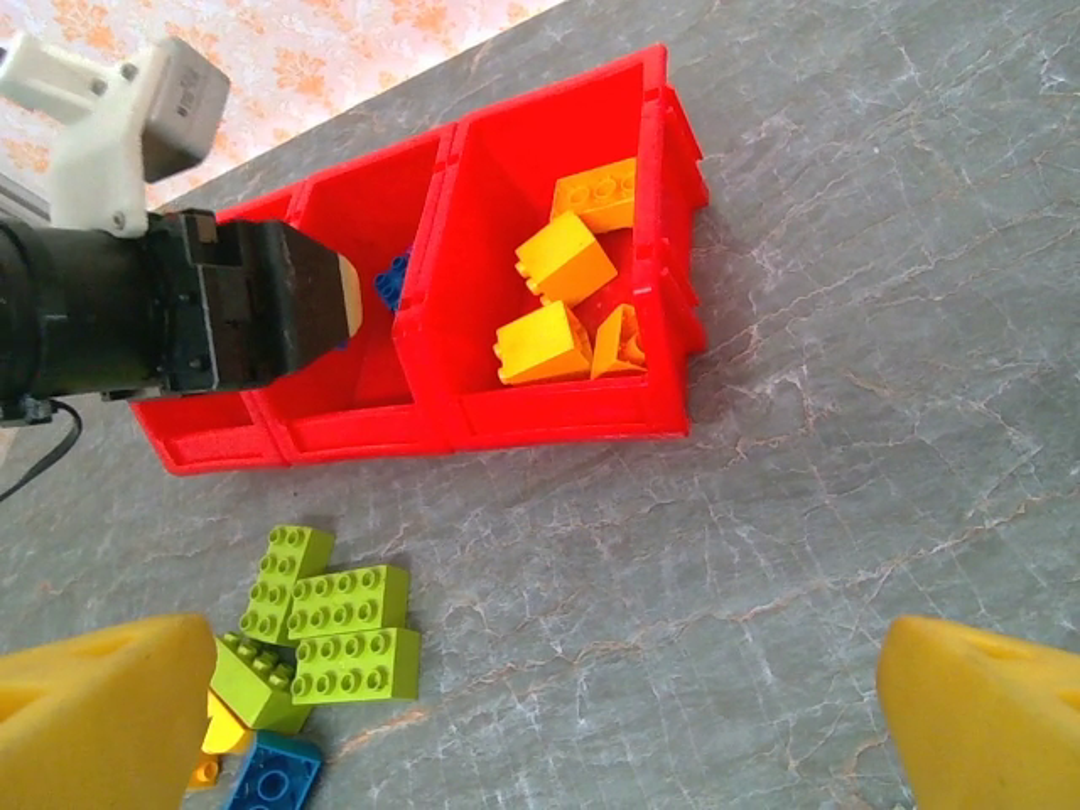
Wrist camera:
1. With x growing to the right, is centre_x minus the long lime green brick near 373,665's x less than zero?
no
2. To move the long lime green brick near 373,665 off the picture by the shortest route, should it be slid right or left?
left
